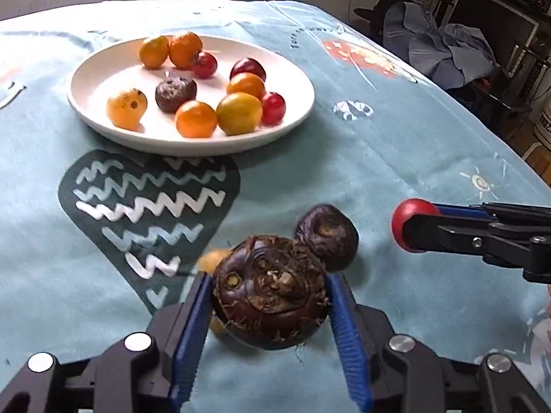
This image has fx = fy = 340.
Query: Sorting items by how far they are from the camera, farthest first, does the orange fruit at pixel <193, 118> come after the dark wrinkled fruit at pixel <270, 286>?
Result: no
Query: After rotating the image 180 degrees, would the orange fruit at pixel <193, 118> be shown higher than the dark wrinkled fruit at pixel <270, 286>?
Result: no
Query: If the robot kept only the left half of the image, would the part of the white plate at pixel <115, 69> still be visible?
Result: yes
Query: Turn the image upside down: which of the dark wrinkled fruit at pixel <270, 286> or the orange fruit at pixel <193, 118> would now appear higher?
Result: the dark wrinkled fruit
